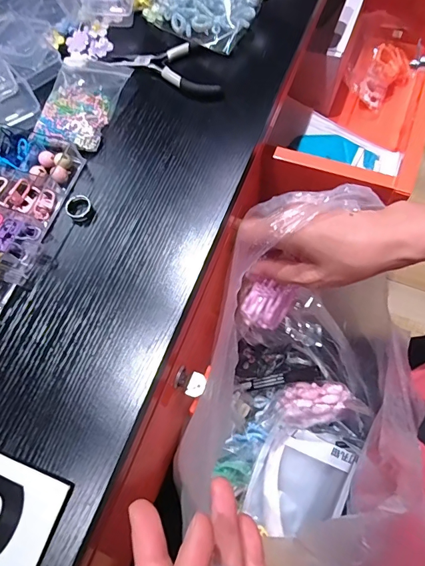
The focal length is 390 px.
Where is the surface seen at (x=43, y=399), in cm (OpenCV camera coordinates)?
(-11.5, 7.9, 26.7)

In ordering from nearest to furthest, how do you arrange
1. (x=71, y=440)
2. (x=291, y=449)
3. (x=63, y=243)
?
1. (x=71, y=440)
2. (x=63, y=243)
3. (x=291, y=449)

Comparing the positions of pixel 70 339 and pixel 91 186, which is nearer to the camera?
pixel 70 339

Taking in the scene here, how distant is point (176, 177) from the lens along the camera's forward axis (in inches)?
12.89

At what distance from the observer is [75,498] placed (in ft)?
0.793

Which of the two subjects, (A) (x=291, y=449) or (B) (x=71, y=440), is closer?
(B) (x=71, y=440)

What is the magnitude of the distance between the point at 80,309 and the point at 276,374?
25.4 cm

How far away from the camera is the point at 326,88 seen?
0.525 m

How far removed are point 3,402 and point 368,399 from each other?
32.5 centimetres

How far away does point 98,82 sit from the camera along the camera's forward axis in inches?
14.22

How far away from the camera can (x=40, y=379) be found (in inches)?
10.73

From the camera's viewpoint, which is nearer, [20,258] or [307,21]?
[20,258]

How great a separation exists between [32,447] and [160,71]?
0.329m

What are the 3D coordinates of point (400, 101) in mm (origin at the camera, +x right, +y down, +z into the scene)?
(269, -259, 561)

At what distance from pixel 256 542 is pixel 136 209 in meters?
0.243

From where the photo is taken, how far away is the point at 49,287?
297 millimetres

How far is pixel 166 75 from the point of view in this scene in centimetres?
36.2

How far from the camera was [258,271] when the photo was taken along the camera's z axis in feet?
1.189

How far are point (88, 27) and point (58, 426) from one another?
14.82 inches

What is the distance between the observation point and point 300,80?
52.7 cm

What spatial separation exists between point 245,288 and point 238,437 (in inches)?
6.96

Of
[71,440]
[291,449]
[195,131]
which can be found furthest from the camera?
[291,449]

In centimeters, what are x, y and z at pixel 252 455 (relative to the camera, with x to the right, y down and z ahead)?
(4.4, 18.9, 43.0)
